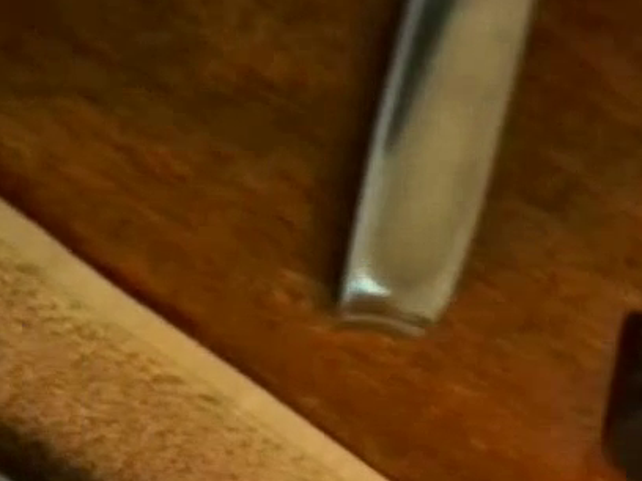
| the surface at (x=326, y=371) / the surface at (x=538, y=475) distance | 0.058 m |
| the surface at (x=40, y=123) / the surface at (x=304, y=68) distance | 0.038 m |
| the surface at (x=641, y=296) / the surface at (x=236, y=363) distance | 0.068 m |
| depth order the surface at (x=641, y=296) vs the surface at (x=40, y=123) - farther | The surface at (x=641, y=296) |
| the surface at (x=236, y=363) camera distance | 0.212 m |
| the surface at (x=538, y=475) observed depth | 0.249 m |
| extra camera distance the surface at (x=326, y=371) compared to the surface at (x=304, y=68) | 0.057 m |
